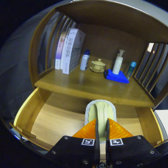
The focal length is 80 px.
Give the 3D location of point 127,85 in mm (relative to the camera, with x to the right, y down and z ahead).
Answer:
(224, 9, 353)

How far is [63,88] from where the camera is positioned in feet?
0.915

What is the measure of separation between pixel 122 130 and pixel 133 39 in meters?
0.579

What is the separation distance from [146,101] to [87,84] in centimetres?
28.2

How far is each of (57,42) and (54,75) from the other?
0.618 ft

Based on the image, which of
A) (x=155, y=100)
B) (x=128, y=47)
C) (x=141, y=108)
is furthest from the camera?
(x=128, y=47)

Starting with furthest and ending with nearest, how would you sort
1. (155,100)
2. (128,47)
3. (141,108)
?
1. (128,47)
2. (141,108)
3. (155,100)

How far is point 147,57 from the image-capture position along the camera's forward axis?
34.5cm

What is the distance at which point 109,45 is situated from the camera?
424 millimetres

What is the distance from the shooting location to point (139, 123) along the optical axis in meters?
0.258

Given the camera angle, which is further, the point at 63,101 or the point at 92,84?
the point at 63,101

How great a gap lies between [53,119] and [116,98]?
10.80 inches

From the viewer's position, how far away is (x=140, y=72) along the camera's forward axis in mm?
414

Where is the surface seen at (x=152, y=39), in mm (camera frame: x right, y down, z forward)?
(380, -330, 237)

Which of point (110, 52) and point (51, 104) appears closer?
point (51, 104)

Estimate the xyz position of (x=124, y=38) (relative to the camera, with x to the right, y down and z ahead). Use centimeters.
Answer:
(24.0, -36.1, 36.9)

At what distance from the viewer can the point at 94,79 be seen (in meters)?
0.367

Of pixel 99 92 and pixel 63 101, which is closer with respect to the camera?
pixel 99 92

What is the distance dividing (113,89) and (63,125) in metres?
0.272

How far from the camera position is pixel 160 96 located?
0.199 m

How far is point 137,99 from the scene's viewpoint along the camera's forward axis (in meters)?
0.258

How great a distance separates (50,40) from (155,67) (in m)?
0.529

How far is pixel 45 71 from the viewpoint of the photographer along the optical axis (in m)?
0.334
